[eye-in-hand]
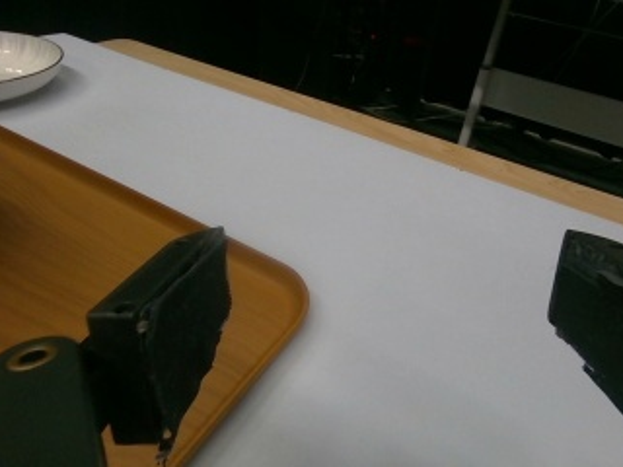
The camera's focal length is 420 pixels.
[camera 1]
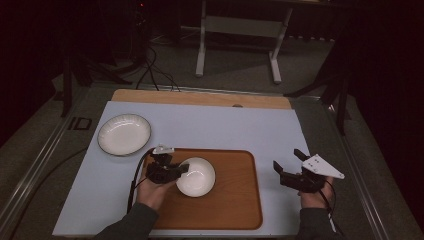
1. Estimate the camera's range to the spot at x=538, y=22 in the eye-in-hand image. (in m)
The spot at x=538, y=22 in the eye-in-hand image sits about 1.537 m away.
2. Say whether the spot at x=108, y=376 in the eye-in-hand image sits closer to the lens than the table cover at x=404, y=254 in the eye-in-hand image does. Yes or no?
Yes.
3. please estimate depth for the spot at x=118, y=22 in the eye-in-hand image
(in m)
The depth is 1.203 m.
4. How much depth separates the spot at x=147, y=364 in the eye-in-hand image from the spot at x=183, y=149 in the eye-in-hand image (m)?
By about 0.321 m.
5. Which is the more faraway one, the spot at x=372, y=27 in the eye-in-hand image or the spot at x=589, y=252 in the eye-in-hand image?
The spot at x=372, y=27 in the eye-in-hand image is deeper.
